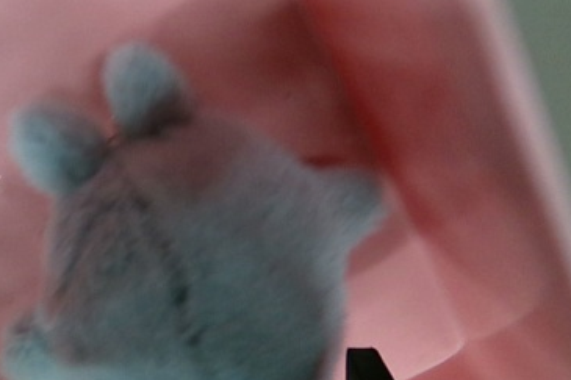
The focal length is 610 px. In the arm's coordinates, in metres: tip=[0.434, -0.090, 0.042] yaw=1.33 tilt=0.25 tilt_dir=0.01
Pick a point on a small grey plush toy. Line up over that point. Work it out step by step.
Small grey plush toy: pixel (186, 318)
Going straight down, the gripper lands at: (170, 360)
Offset right in the image ≈ 0.005 m
Offset up in the image ≈ 0.024 m
Image right, in the arm's axes = (cos(yaw), sin(yaw)) = (cos(1.33), sin(1.33)) = (0.238, 0.971)
Image up, in the arm's axes = (-sin(yaw), cos(yaw)) = (-0.971, 0.238)
Move = offset right × image right + offset up × image up = 0.005 × (0.238, 0.971) + 0.024 × (-0.971, 0.238) = (-0.022, 0.011) m
New position = tip + move = (0.434, -0.090) + (-0.022, 0.011) = (0.412, -0.079) m
Distance to move = √((-0.022)² + 0.011²) = 0.025 m
Lined up before the move (within 0.02 m)? 0.025 ≥ 0.02, so no
